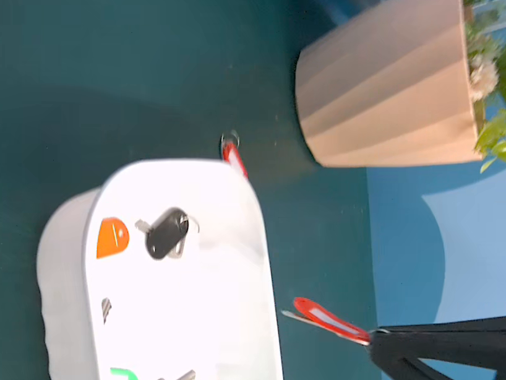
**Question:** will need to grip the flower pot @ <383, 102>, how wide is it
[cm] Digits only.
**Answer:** 16.9

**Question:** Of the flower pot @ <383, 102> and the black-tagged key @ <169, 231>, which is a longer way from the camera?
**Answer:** flower pot

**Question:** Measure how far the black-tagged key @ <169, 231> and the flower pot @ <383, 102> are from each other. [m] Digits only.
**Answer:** 0.272

